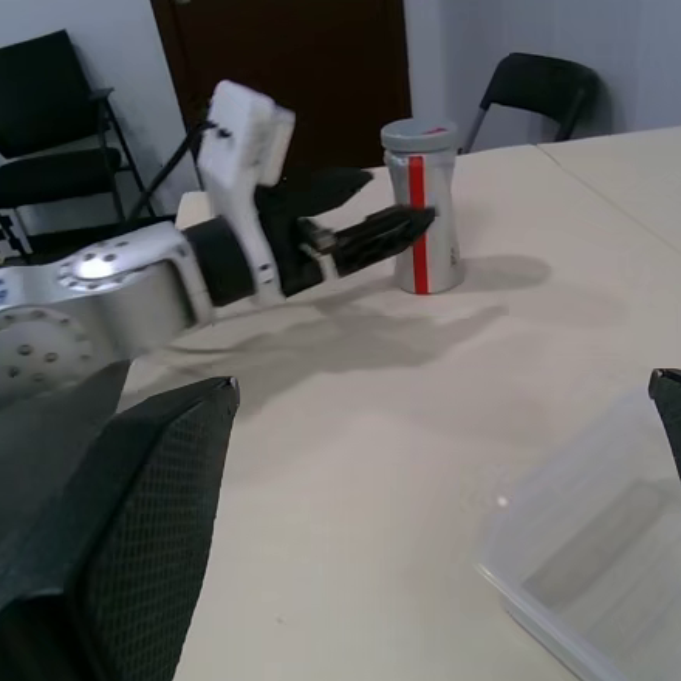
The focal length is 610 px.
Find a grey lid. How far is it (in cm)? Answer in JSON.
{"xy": [412, 135], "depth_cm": 39.6}
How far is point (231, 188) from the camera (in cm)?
31.4
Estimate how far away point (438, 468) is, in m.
0.311
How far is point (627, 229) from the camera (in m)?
0.524
